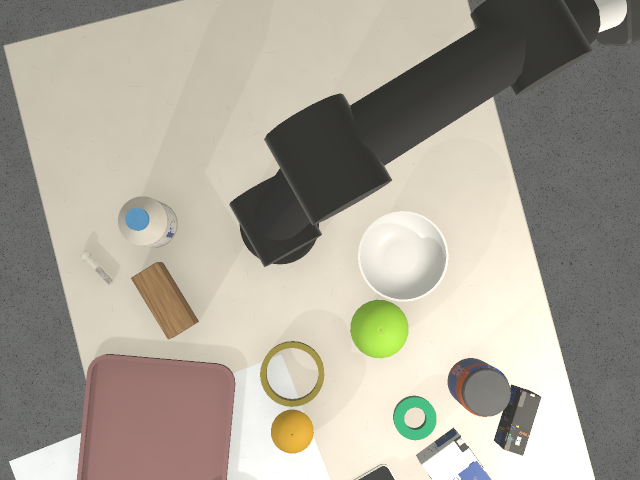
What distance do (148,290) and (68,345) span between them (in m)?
0.836

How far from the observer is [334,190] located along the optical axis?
0.860 m

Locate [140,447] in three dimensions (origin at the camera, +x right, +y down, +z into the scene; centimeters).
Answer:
(-26.1, 30.2, 137.6)

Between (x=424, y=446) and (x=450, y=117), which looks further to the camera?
(x=424, y=446)

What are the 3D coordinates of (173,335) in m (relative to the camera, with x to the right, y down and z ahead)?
(-0.206, 0.134, 1.330)

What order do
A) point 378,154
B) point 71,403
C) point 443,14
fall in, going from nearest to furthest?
1. point 378,154
2. point 443,14
3. point 71,403

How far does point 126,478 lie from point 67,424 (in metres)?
0.763

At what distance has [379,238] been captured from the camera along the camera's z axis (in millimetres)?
1381

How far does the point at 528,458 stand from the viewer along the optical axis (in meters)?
1.379

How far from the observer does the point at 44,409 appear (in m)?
2.084

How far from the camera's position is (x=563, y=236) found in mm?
2100

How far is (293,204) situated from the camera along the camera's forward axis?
985mm

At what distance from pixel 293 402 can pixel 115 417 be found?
26.2cm

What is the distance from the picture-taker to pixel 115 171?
4.574ft

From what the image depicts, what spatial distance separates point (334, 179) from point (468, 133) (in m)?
0.585

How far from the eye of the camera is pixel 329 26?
140.3cm

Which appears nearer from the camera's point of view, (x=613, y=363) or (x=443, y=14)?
(x=443, y=14)
